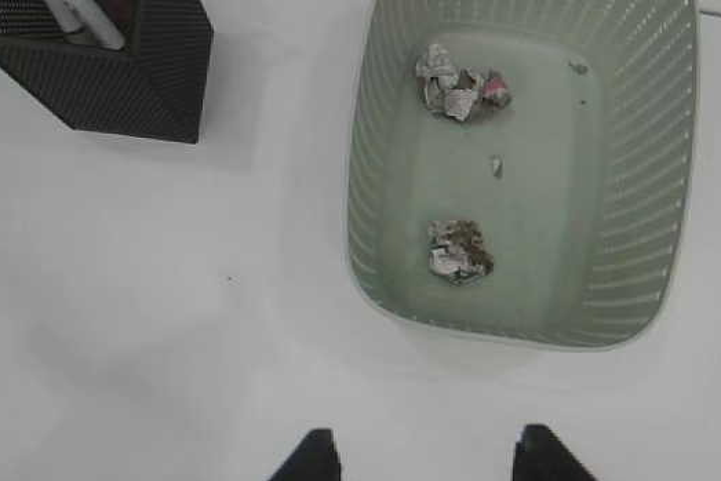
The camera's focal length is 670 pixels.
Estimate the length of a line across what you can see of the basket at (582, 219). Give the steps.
True size: about 15.9 cm
Edge pixels: (349, 165), (689, 175)
Size in pixels = sqrt((689 - 349)^2 + (175 - 165)^2) = 340 px
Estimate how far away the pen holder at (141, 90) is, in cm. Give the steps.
True size: about 10.0 cm
Edge pixels: (6, 71), (206, 71)
Size in pixels = 206 - 6 = 200 px
Depth = focal length * true size / size in pixels = 670 * 10.0 / 200 = 33.5 cm
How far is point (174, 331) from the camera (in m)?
0.376
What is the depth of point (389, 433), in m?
0.378
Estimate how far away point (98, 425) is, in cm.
36.6
